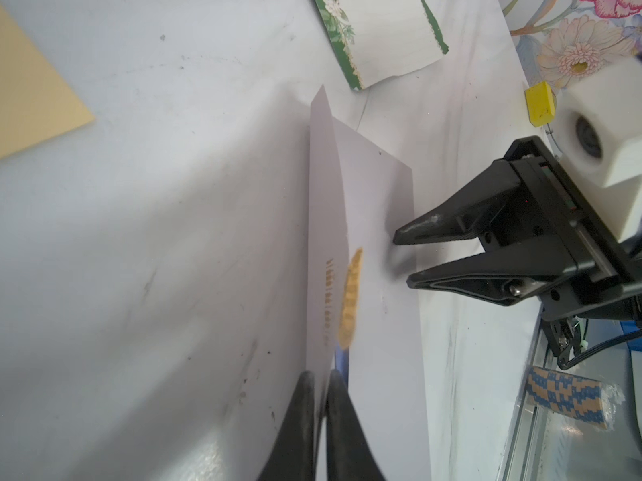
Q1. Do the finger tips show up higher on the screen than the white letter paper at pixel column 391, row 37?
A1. no

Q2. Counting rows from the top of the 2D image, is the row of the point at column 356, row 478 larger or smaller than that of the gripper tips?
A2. larger

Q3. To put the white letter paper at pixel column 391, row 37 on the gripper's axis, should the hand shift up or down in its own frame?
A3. up

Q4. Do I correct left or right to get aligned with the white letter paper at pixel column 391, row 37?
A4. right

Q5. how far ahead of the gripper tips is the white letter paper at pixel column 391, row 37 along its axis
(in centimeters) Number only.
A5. 22.4

